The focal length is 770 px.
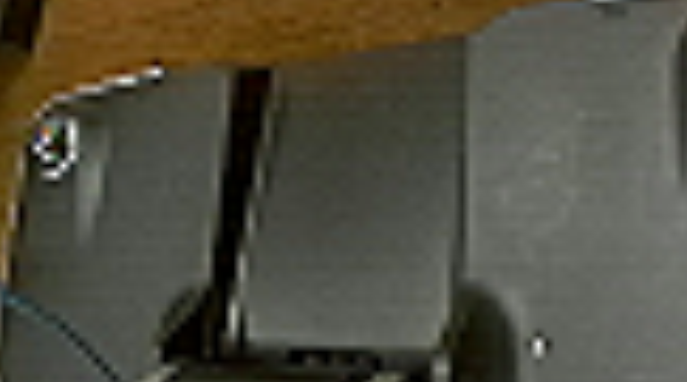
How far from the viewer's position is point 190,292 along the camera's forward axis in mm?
570

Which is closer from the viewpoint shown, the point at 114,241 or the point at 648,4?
the point at 648,4

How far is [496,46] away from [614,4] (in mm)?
74

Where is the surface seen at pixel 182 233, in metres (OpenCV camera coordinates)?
(-0.124, 0.033, 0.589)

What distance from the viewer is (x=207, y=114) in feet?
1.99

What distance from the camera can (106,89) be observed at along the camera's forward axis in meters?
0.66

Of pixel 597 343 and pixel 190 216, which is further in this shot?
pixel 190 216

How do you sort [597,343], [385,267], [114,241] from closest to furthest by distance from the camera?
[597,343], [385,267], [114,241]

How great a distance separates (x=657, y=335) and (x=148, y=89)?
1.425 feet

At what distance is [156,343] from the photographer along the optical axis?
0.57 m

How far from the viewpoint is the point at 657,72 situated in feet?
1.47

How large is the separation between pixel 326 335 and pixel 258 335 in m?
0.06

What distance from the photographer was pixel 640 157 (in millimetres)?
443

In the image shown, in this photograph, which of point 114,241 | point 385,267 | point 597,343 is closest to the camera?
point 597,343

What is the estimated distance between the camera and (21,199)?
2.209 feet

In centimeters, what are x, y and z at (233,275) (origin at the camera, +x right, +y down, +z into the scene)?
(-8.4, 6.5, 58.0)

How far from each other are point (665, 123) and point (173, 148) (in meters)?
0.36

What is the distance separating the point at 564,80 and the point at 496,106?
0.04 metres

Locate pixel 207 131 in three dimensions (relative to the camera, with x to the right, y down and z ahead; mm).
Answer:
(-105, -46, 601)

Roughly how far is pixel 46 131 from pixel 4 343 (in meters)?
0.19

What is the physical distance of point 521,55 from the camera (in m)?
0.49

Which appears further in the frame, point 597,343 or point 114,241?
point 114,241

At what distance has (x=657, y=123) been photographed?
44.3 cm
